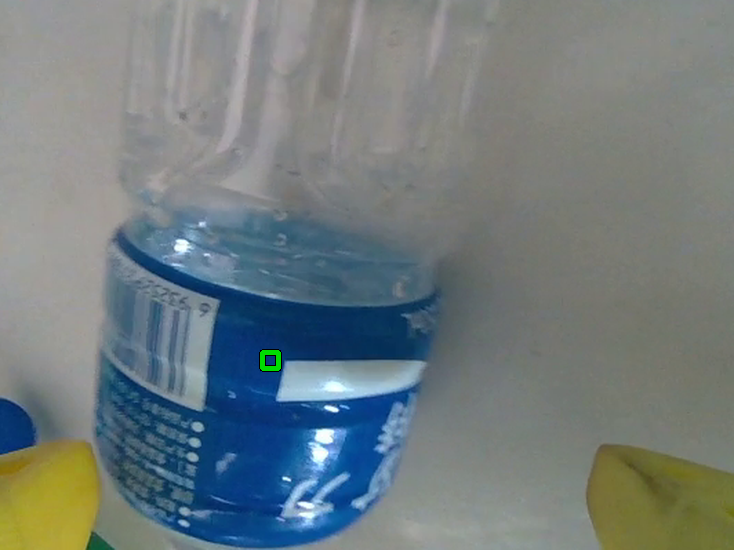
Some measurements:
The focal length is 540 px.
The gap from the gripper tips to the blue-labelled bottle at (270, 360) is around 1.0 in.
